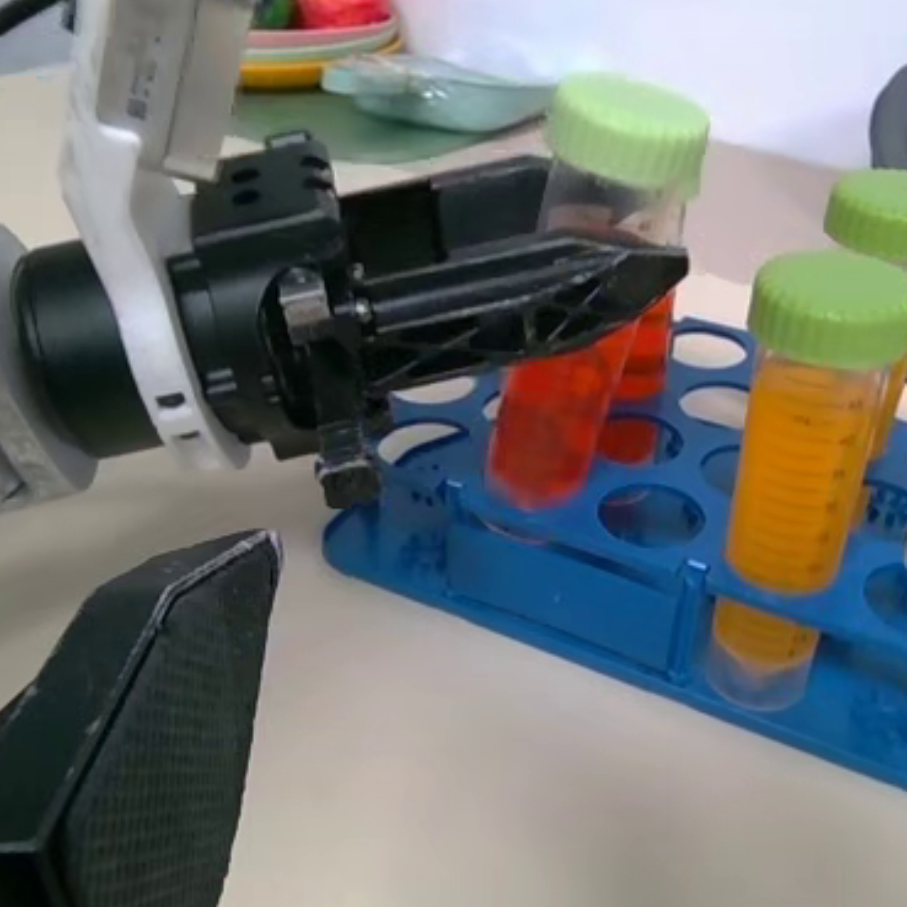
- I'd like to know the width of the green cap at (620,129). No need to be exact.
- Measured across, the green cap at (620,129) comes to 26 mm.
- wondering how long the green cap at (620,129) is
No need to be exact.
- The length of the green cap at (620,129) is about 40 mm.
